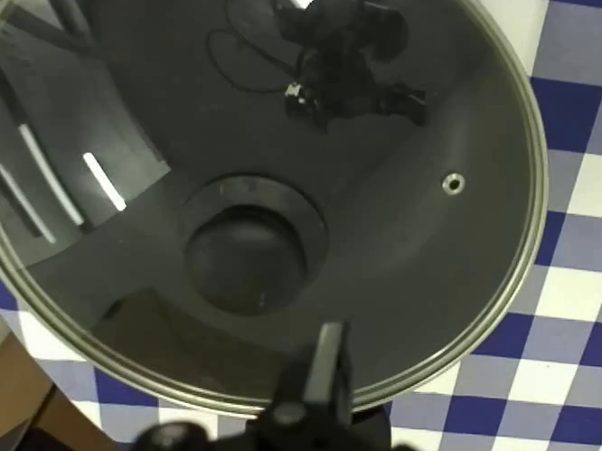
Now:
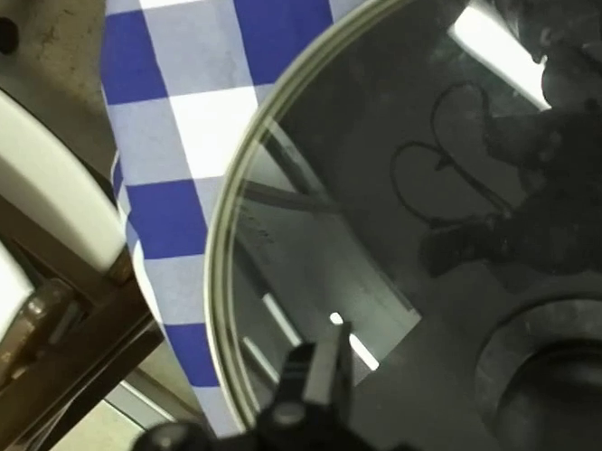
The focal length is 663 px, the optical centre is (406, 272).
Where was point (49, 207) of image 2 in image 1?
out of view
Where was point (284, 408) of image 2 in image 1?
on the gripper
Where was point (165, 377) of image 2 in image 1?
out of view
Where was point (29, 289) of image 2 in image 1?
out of view
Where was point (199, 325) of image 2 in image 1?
out of view
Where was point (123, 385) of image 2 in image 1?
out of view
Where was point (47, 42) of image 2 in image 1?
out of view
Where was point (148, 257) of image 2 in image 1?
out of view
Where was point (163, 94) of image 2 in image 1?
out of view
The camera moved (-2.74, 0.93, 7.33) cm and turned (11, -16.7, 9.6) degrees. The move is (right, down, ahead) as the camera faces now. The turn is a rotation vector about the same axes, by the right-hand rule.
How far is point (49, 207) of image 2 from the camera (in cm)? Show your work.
Match in image 1: out of view, so can't triangulate
Estimated depth ≈ 69.0 cm
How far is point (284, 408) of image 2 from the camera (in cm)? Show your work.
Match in image 1: it moves with the camera, so can't triangulate
Estimated depth ≈ 11.6 cm
